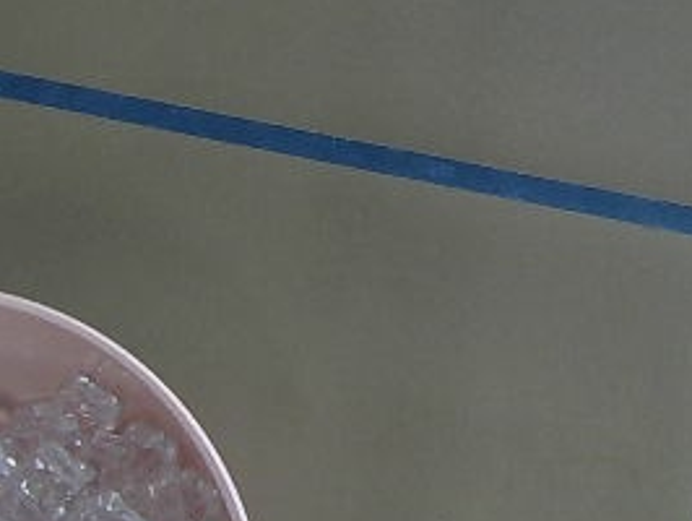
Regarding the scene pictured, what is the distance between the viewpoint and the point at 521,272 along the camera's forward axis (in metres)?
0.43

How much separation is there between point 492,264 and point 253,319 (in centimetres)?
8.9

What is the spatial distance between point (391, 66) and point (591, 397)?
5.61 inches

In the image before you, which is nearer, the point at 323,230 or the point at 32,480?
the point at 32,480

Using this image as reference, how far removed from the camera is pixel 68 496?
0.40 metres

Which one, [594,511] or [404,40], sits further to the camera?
[404,40]

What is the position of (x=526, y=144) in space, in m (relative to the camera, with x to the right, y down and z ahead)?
(0.067, -0.043, 0.439)

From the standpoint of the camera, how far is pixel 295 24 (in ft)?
1.49

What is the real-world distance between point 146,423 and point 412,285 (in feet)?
0.35

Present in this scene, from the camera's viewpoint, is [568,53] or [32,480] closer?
[32,480]

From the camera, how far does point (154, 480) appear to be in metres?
0.40

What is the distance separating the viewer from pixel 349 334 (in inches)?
17.15

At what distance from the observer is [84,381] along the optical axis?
0.40 meters

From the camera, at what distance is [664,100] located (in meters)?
0.44

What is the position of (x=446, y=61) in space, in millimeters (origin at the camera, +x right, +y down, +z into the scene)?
(37, -74, 447)

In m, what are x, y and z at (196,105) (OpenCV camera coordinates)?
(-0.055, -0.058, 0.454)

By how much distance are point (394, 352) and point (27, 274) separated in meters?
0.14

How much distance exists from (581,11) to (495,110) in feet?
0.16

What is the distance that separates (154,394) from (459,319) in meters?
0.13

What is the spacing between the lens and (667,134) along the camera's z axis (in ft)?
1.42

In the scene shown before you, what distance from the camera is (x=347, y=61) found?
451 mm
